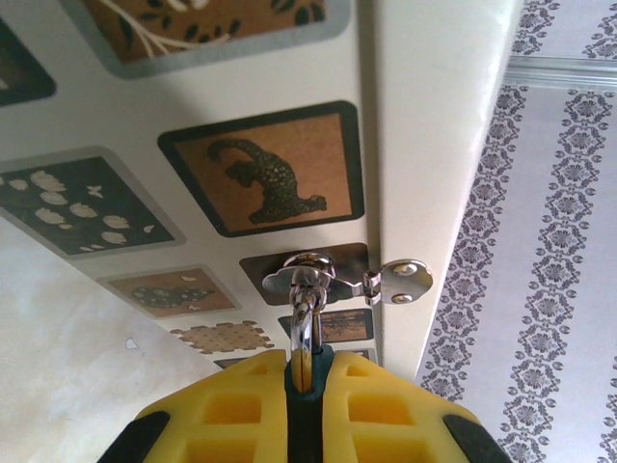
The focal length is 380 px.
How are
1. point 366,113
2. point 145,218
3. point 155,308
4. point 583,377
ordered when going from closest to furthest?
1. point 366,113
2. point 145,218
3. point 155,308
4. point 583,377

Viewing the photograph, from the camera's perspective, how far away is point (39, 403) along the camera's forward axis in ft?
0.53

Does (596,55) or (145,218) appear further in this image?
(596,55)

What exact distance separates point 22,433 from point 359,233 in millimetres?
173

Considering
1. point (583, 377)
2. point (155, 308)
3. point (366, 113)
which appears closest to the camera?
point (366, 113)

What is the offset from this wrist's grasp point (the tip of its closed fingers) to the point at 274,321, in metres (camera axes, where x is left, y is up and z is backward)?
(0.009, 0.008, -0.021)

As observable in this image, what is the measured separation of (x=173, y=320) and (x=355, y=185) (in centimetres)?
8.1

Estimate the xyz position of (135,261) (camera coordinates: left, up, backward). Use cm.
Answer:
(4.0, -0.6, -9.0)

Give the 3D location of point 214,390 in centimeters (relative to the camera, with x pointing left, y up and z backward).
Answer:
(1.7, -3.0, -7.2)

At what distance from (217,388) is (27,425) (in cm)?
14.0

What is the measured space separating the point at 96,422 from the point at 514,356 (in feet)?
2.12

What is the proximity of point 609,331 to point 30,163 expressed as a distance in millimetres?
778

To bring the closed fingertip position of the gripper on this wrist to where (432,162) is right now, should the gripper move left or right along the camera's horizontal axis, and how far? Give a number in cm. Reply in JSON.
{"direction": "right", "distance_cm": 1.9}

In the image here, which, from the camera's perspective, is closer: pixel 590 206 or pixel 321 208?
pixel 321 208

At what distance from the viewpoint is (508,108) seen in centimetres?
70.9

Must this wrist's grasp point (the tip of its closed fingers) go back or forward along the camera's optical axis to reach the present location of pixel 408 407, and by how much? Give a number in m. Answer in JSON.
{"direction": "back", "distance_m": 0.027}

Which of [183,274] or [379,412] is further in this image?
[183,274]

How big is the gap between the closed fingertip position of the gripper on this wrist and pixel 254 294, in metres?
0.02

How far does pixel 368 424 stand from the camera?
61 mm

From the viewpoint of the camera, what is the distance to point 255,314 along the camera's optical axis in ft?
0.36

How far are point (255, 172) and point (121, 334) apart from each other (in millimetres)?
172

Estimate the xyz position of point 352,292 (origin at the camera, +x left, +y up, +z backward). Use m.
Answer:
(-0.012, -0.014, -0.094)

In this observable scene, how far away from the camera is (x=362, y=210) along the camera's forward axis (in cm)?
6.9

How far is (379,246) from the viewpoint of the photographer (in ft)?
0.25

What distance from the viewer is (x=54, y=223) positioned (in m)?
0.08

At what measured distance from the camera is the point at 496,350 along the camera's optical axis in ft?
2.10

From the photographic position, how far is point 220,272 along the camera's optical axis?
0.301ft
